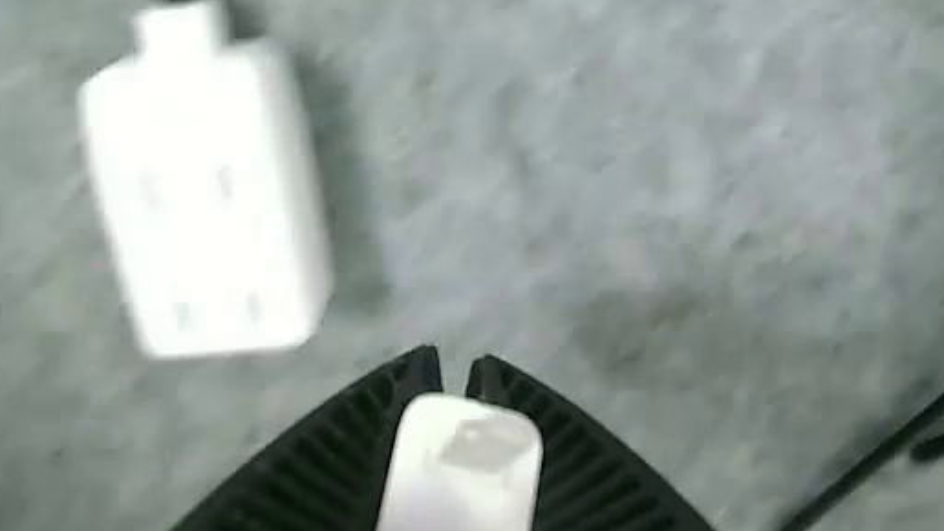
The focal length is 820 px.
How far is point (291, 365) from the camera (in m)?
0.17
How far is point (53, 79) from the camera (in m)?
0.14
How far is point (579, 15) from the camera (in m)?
0.14
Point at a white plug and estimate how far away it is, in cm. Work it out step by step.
Position in the image: (196, 125)
Opposite edges: (176, 6), (233, 351)
Apparent span = √((233 - 176)² + (351 - 6)²) = 350 px
Actual span ≈ 5.7 cm
Distance from the camera = focal length · actual span / apparent span = 820 · 5.7 / 350 = 13.4 cm
